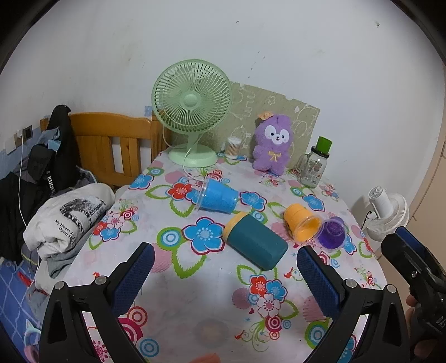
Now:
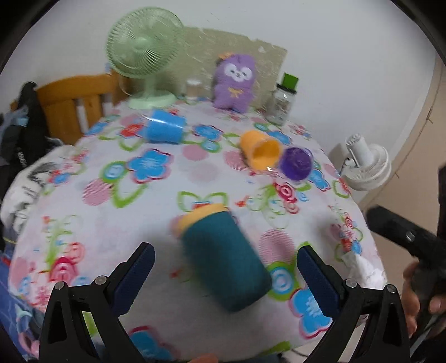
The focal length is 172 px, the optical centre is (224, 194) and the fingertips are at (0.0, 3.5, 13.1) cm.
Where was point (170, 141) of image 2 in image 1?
[221, 210]
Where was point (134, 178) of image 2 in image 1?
[192, 248]
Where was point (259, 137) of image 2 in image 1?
[303, 214]
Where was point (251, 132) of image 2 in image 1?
[294, 205]
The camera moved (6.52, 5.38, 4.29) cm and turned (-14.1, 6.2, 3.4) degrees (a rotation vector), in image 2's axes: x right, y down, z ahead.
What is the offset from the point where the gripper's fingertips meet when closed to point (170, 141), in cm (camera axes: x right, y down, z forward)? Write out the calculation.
Match in image 1: (221, 210)
Lens distortion: too large to triangulate
Depth ≈ 32.8 cm
Right of the camera ≈ -11.1 cm
Down from the camera ≈ -10.8 cm
From the fingertips = (right, down, depth) - fingertips = (-11.1, -10.8, 32.8) - (0.0, 3.5, 13.1) = (-11.1, -14.3, 19.7) cm
Between the fingers? no
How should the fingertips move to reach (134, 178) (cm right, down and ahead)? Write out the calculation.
Match in image 1: (192, 248)
Lens distortion: too large to triangulate
Depth ≈ 25.6 cm
Right of the camera ≈ -15.0 cm
Down from the camera ≈ -2.6 cm
From the fingertips = (right, down, depth) - fingertips = (-15.0, -2.6, 25.6) - (0.0, 3.5, 13.1) = (-15.0, -6.1, 12.5) cm
Between the fingers? no
